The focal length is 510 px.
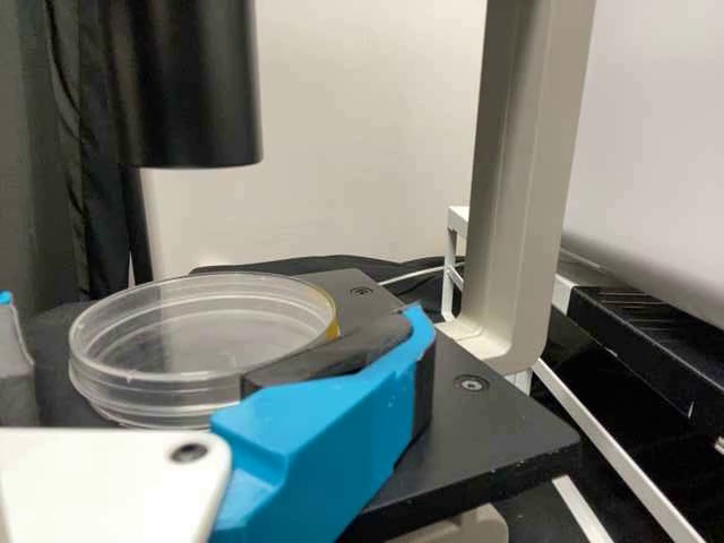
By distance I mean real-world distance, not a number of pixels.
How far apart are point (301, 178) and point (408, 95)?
262 mm

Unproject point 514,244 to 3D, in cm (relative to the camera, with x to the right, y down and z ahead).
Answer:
(7.1, -1.0, 23.3)

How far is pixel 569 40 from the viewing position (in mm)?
203

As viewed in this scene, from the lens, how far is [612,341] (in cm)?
33.1

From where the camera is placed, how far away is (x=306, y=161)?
0.994m

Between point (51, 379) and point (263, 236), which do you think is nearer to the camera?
point (51, 379)

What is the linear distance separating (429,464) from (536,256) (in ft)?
0.388

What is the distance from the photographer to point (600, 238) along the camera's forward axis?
1.119 ft

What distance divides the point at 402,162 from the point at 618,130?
72.1 centimetres

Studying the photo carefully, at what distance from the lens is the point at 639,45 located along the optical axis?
29.6 centimetres

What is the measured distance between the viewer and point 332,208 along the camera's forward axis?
1.032m

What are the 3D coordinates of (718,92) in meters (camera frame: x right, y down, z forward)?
(0.175, -0.085, 0.247)

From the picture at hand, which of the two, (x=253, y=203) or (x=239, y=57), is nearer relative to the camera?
(x=239, y=57)

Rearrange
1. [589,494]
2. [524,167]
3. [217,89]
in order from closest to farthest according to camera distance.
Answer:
[217,89], [524,167], [589,494]

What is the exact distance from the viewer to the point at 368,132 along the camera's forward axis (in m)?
0.996

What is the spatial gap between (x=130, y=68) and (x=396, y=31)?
90.1 cm

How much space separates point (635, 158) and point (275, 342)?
248mm

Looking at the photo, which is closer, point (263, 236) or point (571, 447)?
point (571, 447)

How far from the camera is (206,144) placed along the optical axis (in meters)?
0.150

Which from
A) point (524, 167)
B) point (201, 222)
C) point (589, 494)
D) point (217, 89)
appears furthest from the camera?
point (201, 222)

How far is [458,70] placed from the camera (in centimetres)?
99.1

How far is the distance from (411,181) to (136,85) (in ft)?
3.018

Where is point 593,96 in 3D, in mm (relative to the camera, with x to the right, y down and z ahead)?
(156, -114, 341)
